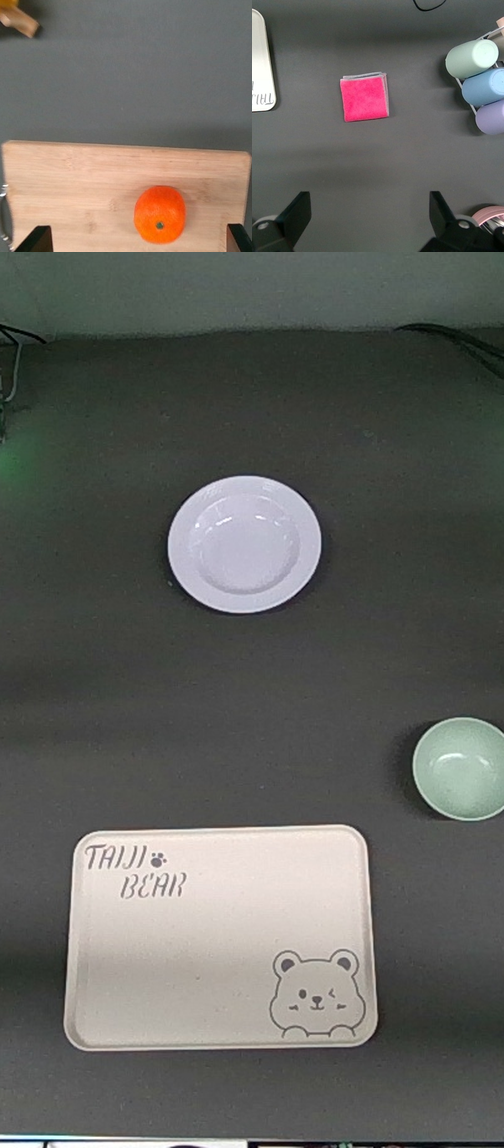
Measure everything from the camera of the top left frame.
In camera coordinates, the orange at (160, 214) has a depth of 36 centimeters.
A gripper closing on the orange at (160, 214) needs an opening of about 6 centimeters.
